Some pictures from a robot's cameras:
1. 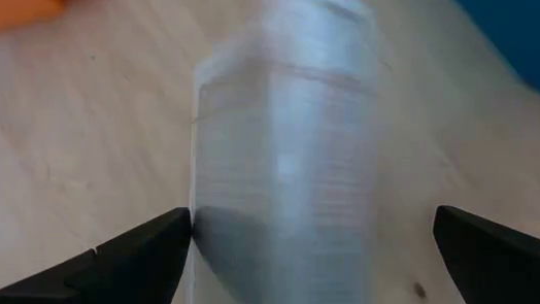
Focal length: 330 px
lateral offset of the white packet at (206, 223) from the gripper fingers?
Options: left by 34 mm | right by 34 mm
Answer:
left by 34 mm
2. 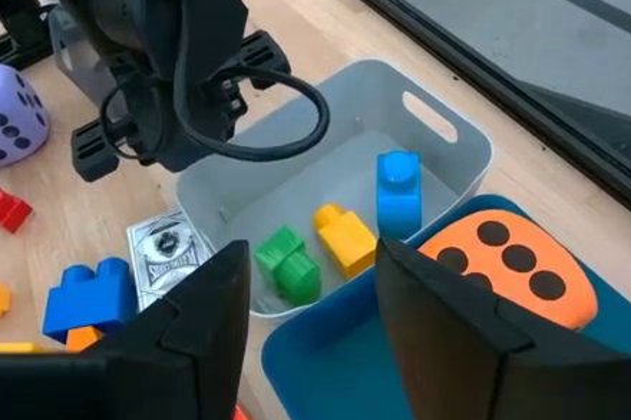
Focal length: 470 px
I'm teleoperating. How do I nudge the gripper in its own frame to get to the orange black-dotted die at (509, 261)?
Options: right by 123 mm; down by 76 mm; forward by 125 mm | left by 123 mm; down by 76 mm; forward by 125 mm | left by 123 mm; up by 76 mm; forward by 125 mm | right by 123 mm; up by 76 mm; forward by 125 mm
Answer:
right by 123 mm; down by 76 mm; forward by 125 mm
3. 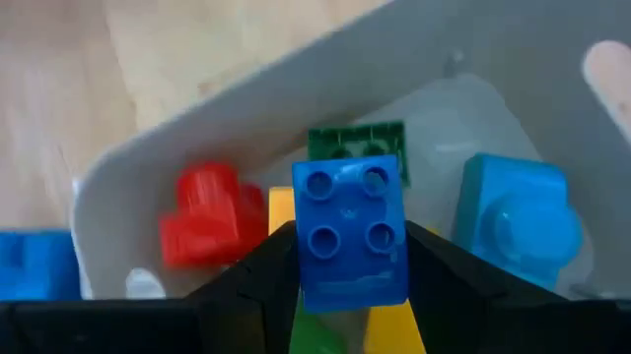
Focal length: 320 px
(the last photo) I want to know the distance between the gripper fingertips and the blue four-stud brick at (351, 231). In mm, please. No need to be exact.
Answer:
18 mm.
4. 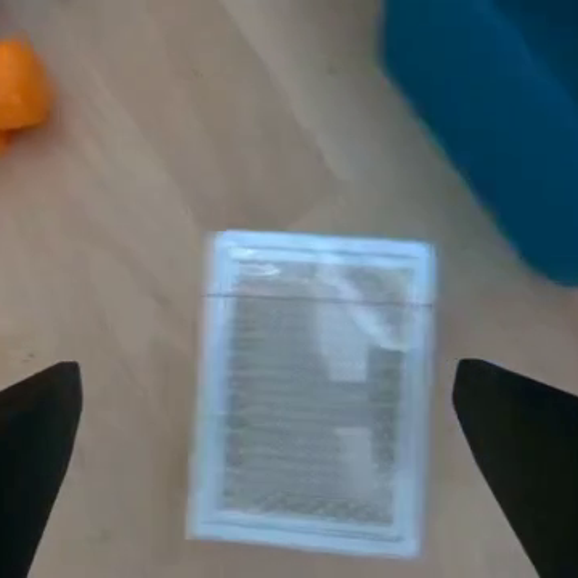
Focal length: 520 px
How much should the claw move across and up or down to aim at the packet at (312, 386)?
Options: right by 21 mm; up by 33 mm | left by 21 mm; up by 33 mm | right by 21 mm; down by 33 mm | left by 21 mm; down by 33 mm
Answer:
right by 21 mm; down by 33 mm
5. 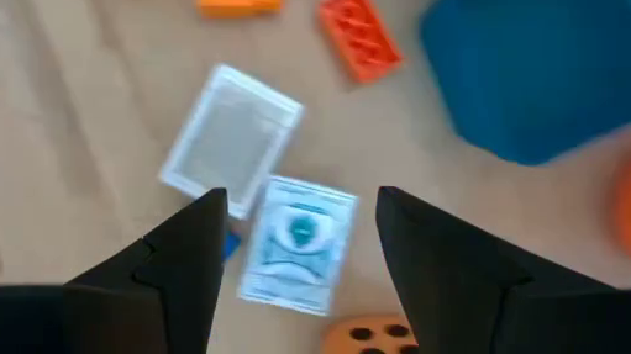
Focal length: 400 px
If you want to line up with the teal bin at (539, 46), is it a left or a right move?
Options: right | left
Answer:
right
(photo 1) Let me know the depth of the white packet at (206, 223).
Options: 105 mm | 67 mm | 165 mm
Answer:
105 mm
